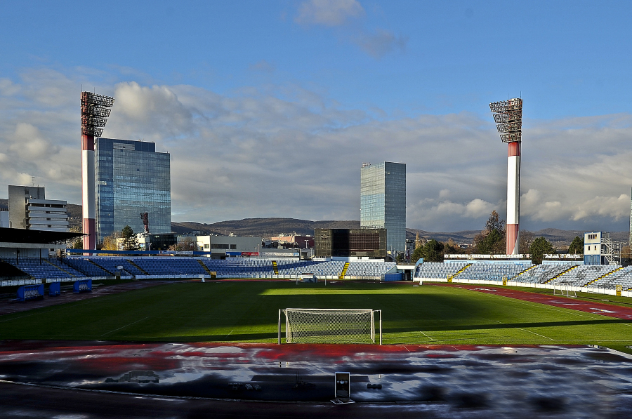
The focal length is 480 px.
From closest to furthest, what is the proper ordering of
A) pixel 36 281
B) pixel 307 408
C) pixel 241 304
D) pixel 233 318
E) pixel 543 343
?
pixel 307 408
pixel 543 343
pixel 233 318
pixel 241 304
pixel 36 281

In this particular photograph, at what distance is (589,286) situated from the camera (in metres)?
66.6

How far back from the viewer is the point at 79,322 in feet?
110

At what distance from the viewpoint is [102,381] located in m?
18.5

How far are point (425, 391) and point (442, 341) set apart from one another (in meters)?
10.1

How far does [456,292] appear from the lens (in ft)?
222

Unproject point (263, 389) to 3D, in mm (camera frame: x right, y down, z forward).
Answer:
(-1934, 6673, 17656)

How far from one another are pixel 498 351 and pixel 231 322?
18.3 metres

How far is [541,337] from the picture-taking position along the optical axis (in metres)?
29.1

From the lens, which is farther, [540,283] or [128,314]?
[540,283]

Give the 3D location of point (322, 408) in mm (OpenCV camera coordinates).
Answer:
(221, 6574, 15797)

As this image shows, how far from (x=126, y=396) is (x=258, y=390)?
182 inches

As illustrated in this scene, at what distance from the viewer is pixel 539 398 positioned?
16.7 meters

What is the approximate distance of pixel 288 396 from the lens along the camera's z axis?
17.0 m

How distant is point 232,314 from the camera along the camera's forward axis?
3897cm

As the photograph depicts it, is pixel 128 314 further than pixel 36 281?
No

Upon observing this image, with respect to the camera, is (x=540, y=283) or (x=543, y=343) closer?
(x=543, y=343)

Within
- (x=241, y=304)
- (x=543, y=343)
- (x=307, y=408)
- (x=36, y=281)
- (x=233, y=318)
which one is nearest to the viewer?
(x=307, y=408)

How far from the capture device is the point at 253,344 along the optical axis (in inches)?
1013

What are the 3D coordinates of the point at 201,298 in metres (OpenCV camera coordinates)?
(-12.42, 9.71, 51.97)

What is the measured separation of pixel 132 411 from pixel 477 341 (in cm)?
1928

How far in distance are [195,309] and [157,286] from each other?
111 ft

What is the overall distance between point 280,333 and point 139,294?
35393 millimetres
